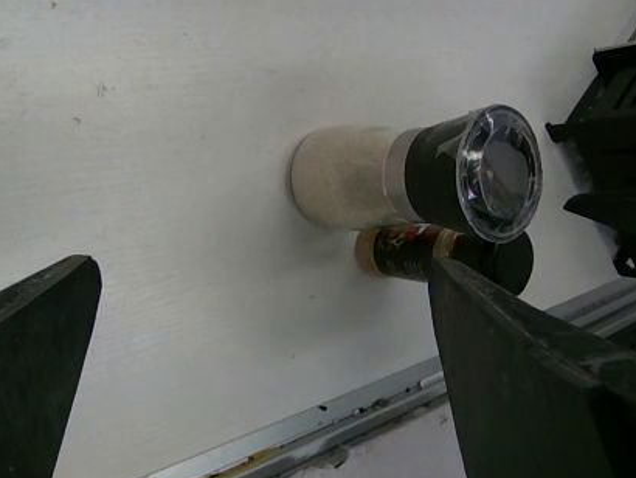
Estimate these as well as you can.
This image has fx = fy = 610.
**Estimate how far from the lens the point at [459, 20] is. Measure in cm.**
About 45.0 centimeters.

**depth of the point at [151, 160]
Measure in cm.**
About 31.3 centimeters.

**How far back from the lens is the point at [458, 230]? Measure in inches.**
About 11.2 inches.

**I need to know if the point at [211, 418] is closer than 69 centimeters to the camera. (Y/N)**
Y.

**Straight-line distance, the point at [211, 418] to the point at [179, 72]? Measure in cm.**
About 19.3 centimeters.

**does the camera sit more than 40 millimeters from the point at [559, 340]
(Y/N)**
Y.

